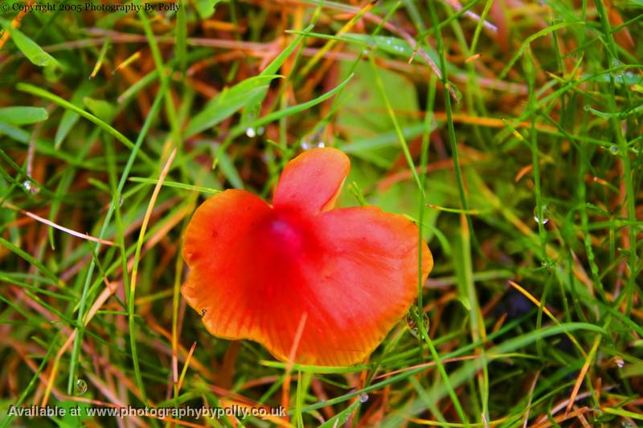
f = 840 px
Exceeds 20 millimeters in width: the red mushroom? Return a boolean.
true
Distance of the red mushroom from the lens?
Close to 152 millimeters.
